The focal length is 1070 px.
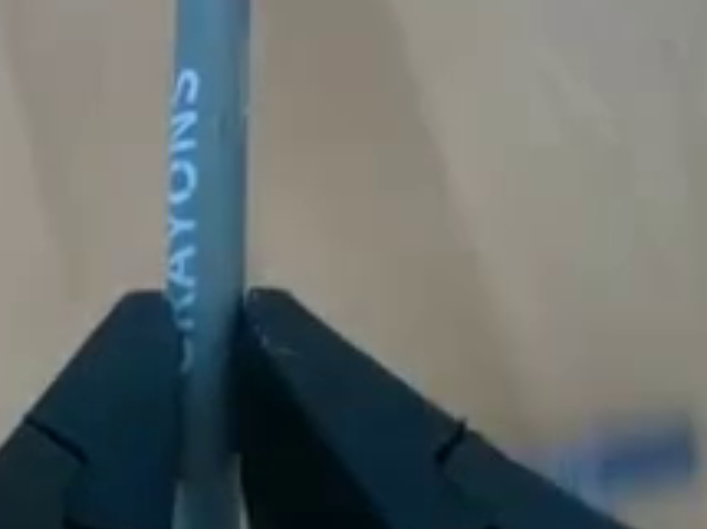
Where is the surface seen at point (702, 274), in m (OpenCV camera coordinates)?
(0.066, 0.001, 0.228)

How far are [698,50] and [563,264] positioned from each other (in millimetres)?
50

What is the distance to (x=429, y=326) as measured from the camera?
0.24 metres

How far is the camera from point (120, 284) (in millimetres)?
254

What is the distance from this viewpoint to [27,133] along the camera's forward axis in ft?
0.86

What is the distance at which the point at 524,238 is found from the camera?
23.5 centimetres

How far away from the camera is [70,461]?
0.07 m

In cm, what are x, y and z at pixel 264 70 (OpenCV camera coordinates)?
(-2.1, -4.5, 24.8)

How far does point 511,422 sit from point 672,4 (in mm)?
91

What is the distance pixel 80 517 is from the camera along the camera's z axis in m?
0.06

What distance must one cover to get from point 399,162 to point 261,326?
148 mm

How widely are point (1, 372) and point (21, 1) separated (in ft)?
0.32

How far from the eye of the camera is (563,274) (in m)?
0.23

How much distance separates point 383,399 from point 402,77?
16.6cm

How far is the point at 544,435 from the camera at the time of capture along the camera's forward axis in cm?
23.3

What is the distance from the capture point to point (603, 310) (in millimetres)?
231

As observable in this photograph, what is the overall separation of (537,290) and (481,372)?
0.02 metres

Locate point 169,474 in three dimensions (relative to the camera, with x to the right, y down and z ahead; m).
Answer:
(-0.012, 0.014, 0.071)
